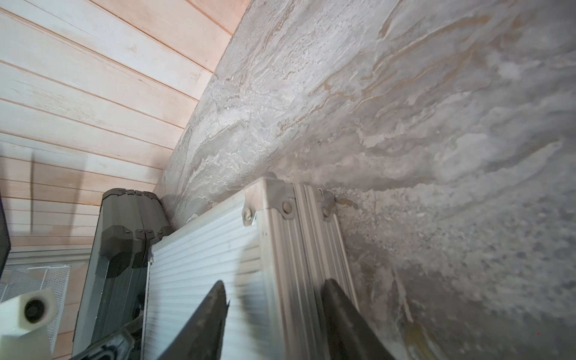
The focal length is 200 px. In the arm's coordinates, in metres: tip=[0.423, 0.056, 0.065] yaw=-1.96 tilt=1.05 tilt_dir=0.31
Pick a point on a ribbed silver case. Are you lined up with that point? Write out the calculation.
Ribbed silver case: pixel (265, 243)
Spot straight below the gripper: (278, 292)
Gap right in the image: about 0.002 m
Gap up in the image: about 0.020 m
Image right, in the arm's axes = (cos(yaw), sin(yaw)) = (cos(-1.96), sin(-1.96)) = (-0.379, -0.925)
Image up, in the arm's axes = (-sin(yaw), cos(yaw)) = (0.925, -0.379)
Move = gap right * image right + gap up * image up = 0.002 * (-0.379, -0.925) + 0.020 * (0.925, -0.379) = (0.018, -0.009) m
Goal = tip + move = (0.423, 0.056) + (0.018, -0.009) = (0.441, 0.047) m
Length of the move = sqrt(0.018^2 + (-0.009)^2) = 0.02012 m
Lined up (within 0.02 m)? 0.02012 >= 0.02, so no
